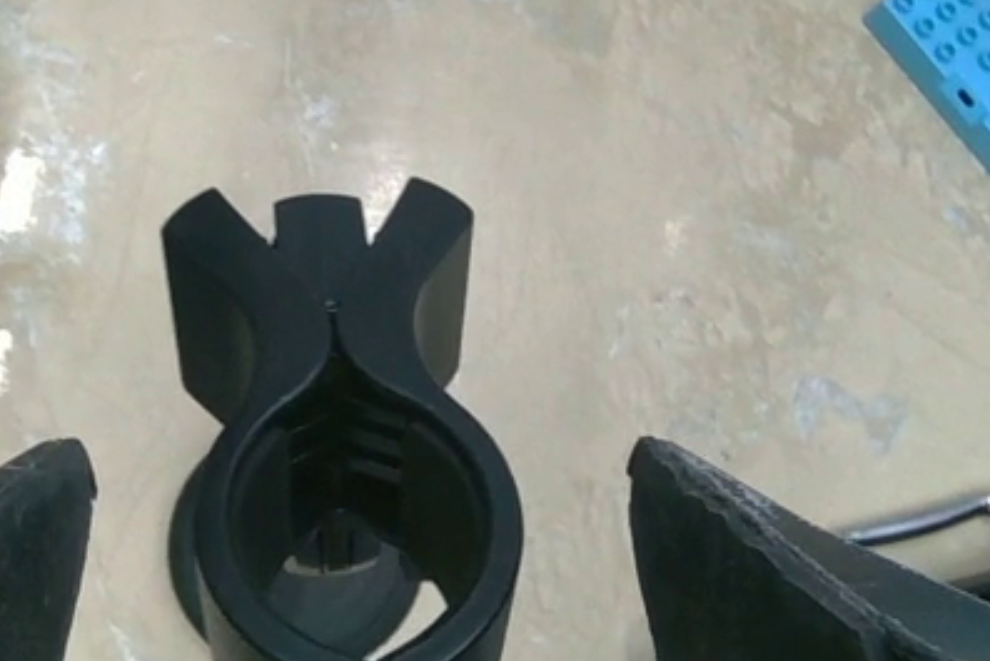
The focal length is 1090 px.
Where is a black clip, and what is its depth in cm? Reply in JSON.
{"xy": [320, 315], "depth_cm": 16.7}
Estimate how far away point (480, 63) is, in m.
0.525
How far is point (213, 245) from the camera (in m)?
0.179
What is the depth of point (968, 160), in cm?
54.1
